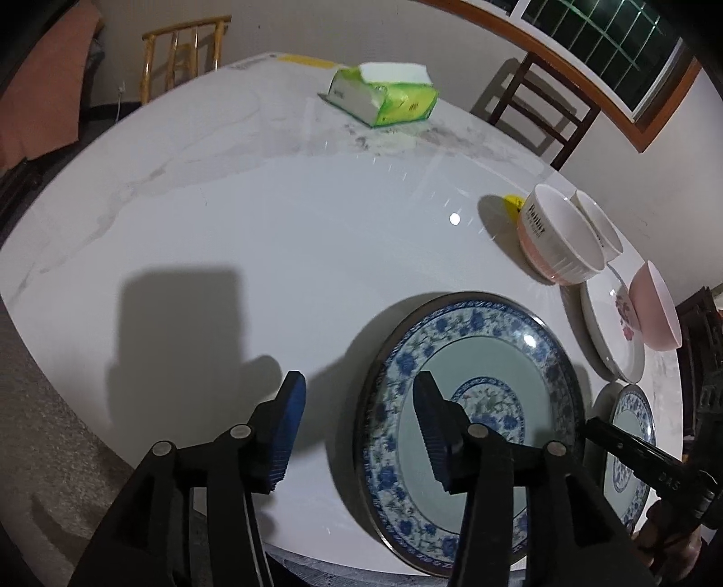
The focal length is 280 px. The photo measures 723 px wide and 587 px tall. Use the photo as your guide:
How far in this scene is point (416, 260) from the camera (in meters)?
0.21

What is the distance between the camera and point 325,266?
0.19m

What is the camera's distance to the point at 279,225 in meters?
0.19

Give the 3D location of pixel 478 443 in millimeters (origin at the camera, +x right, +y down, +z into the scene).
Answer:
(35, 41, 71)

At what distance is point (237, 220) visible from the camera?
0.19 metres

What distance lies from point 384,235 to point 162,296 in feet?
0.56

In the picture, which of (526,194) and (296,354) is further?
(526,194)

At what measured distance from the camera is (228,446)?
0.226 ft

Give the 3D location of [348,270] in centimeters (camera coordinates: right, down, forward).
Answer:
(-0.8, -2.5, 19.1)

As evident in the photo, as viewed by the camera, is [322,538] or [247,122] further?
[247,122]

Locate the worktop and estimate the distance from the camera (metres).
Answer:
[226, 235], 0.179 metres

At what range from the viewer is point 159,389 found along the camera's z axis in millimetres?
124

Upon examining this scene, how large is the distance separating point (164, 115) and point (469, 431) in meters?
0.45

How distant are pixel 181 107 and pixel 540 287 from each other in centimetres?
50.7

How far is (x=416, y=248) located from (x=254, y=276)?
12.6 centimetres

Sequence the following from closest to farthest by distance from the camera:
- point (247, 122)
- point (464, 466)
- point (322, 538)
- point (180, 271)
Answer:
point (464, 466), point (322, 538), point (180, 271), point (247, 122)

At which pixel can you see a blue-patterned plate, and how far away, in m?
(470,361), 0.172 m

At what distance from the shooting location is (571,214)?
24.5 cm

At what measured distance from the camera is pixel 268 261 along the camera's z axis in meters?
0.18
